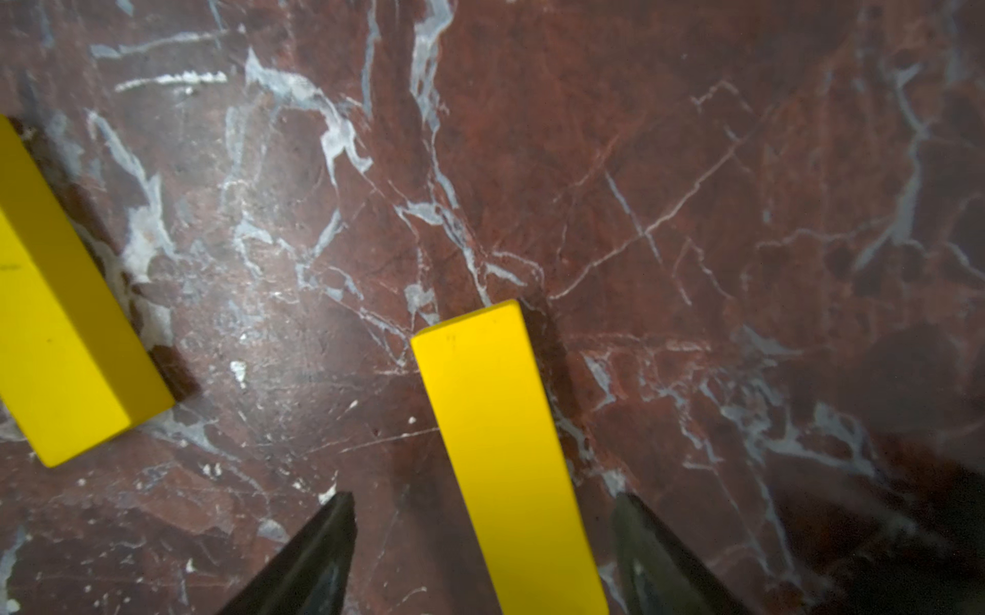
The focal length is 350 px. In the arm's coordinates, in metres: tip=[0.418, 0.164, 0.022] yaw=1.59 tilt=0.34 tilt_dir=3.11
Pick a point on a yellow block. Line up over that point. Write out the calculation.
Yellow block: at (473, 353)
Going straight down, the gripper lands at: (483, 502)
Gap right in the image ≈ -0.003 m
Gap up in the image ≈ 0.040 m
Image right, in the arm's axes = (cos(yaw), sin(yaw)) = (cos(1.59), sin(1.59)) = (-0.019, 1.000)
Image up, in the arm's axes = (-sin(yaw), cos(yaw)) = (-1.000, -0.019)
Move = gap right * image right + gap up * image up = -0.003 * (-0.019, 1.000) + 0.040 * (-1.000, -0.019) = (-0.040, -0.004) m
New position = tip + move = (0.418, 0.164) + (-0.040, -0.004) = (0.378, 0.160) m
Length of the move = sqrt((-0.040)^2 + (-0.004)^2) = 0.040 m
Lined up before the move (within 0.02 m)? 0.040 >= 0.02, so no
